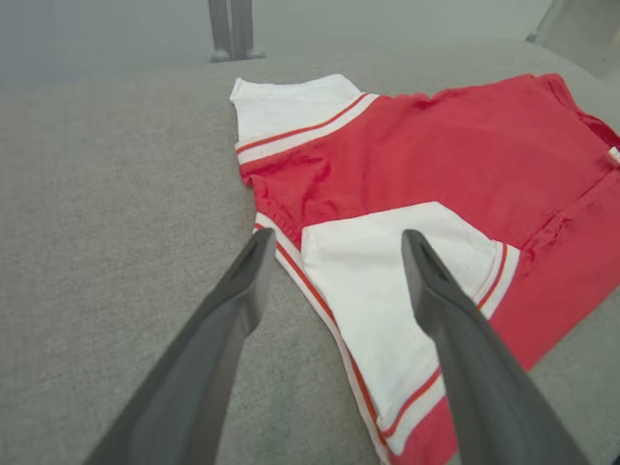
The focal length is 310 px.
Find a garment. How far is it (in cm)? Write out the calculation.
Location: (482, 165)
Edge pixels: (315, 80), (561, 336)
Size in pixels = √((561 - 315)² + (336 - 80)²) = 355 px
True size ≈ 31.5 cm
Distance = focal length · true size / size in pixels = 310 · 31.5 / 355 = 27.5 cm
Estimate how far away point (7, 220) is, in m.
0.20
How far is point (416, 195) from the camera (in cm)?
25.5
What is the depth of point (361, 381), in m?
0.17
